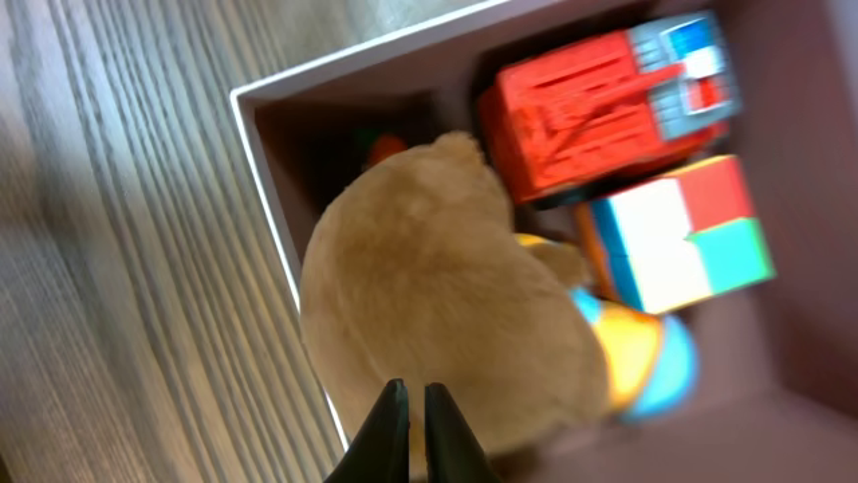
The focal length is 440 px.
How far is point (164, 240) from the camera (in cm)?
22.3
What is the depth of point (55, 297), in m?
0.23
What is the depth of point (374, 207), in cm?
12.6
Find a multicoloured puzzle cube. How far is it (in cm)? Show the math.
Position in the image: (675, 243)
Opposite edges: (654, 179), (693, 302)
Span in pixels = √((693 - 654)² + (302 - 179)²) = 129 px
Physical span ≈ 5.0 cm
Distance = focal length × physical span / span in pixels = 440 × 5.0 / 129 = 17.1 cm
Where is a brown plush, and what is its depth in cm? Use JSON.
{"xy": [436, 306], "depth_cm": 11.9}
